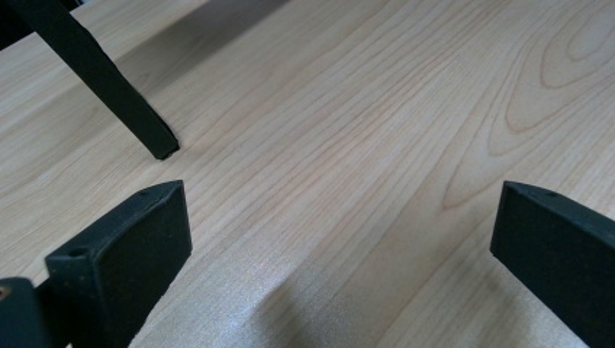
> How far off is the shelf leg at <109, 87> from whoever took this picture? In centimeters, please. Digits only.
16.2
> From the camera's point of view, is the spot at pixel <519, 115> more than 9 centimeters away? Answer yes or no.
yes
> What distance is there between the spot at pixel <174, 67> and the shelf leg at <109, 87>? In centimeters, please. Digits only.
11.6
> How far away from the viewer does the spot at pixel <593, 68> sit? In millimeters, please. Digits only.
172
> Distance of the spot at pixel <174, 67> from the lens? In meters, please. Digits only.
0.268
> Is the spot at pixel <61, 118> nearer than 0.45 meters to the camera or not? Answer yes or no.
yes
